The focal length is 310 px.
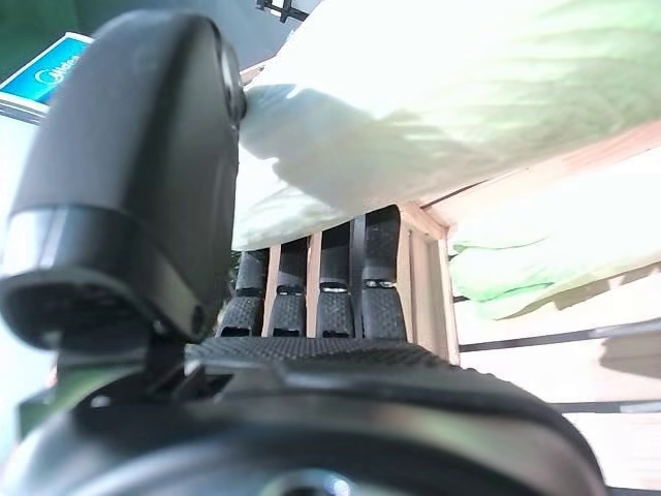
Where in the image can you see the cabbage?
[466,102]

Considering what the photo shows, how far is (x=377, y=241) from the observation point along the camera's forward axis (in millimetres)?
118
